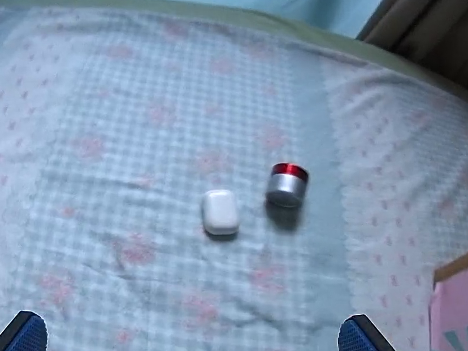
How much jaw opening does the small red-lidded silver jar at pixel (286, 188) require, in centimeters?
Around 4.7 cm, I'd say.
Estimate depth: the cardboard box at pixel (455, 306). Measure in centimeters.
Somewhere near 37.3 cm.
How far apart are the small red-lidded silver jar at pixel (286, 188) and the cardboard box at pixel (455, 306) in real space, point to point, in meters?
0.299 m or so.
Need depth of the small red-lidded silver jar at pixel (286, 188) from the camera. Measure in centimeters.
42.5 cm or so.
